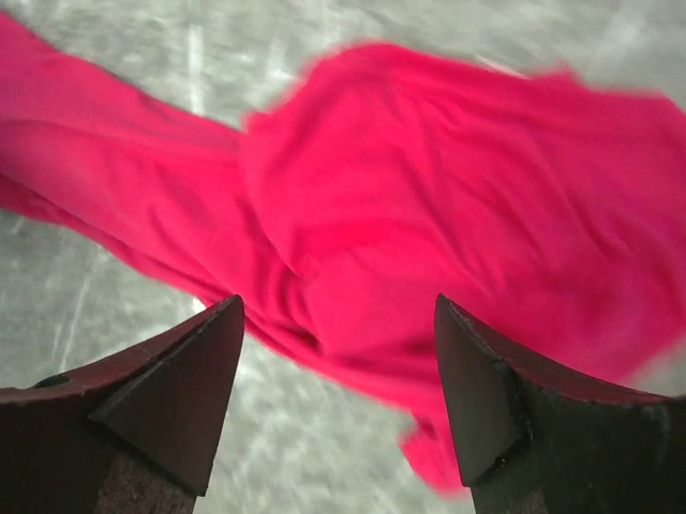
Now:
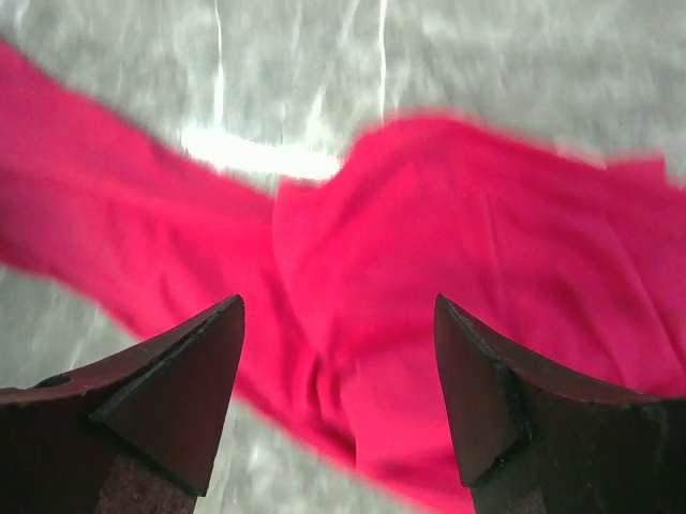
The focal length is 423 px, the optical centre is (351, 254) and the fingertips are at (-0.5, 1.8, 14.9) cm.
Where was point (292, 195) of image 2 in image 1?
[256, 124]
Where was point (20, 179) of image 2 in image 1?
[28, 131]
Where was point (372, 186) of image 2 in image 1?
[324, 111]
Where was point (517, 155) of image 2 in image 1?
[447, 76]
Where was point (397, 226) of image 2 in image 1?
[347, 145]
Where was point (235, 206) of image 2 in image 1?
[210, 139]
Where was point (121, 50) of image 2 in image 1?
[111, 17]
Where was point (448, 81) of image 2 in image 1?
[381, 17]
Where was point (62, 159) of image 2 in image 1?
[64, 113]
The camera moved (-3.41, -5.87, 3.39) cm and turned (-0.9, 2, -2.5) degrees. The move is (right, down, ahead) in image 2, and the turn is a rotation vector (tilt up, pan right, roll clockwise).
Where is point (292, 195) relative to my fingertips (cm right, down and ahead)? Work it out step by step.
In image 1: (256, 124)
Lens distortion: small
Corrected for the turn = (256, 124) rotated by (0.9, -2, 2.5) degrees = (246, 111)
Disparity in y = 111 − 195 = -84 px
Pixels from centre = 111 − 254 = -143 px
Depth = (focal length × move down − pixels from centre × move ahead) / disparity = (423 × (-5.87) − (-143) × 3.39) / (-84) = (-2483.01 − (-484.77)) / (-84) = -1998.24 / (-84) = 23.8 cm
Right of the camera = (x − centre x) × depth / focal length = (292 − 351) × 23.8 / 423 = -3.3 cm
Down from the camera = (y − centre y) × depth / focal length = (195 − 254) × 23.8 / 423 = -3.3 cm
From the fingertips = (right, down, depth) − fingertips = (-3.3, -3.3, 23.8) − (-0.5, 1.8, 14.9) = (-2.8, -5.1, 8.9) cm
Would the fingertips close on that exact spot? no
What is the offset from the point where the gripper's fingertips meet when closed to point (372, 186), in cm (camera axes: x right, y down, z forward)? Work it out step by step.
In image 1: (324, 111)
Lens distortion: small
Corrected for the turn = (324, 111) rotated by (0.9, -2, 2.5) degrees = (315, 102)
Disparity in y = 102 − 186 = -84 px
Pixels from centre = 102 − 254 = -152 px
Depth = (focal length × move down − pixels from centre × move ahead) / disparity = (423 × (-5.87) − (-152) × 3.39) / (-84) = (-2483.01 − (-515.28)) / (-84) = -1967.73 / (-84) = 23.4 cm
Right of the camera = (x − centre x) × depth / focal length = (372 − 351) × 23.4 / 423 = 1.2 cm
Down from the camera = (y − centre y) × depth / focal length = (186 − 254) × 23.4 / 423 = -3.8 cm
From the fingertips = (right, down, depth) − fingertips = (1.2, -3.8, 23.4) − (-0.5, 1.8, 14.9) = (1.7, -5.6, 8.5) cm
Would the fingertips close on that exact spot? no
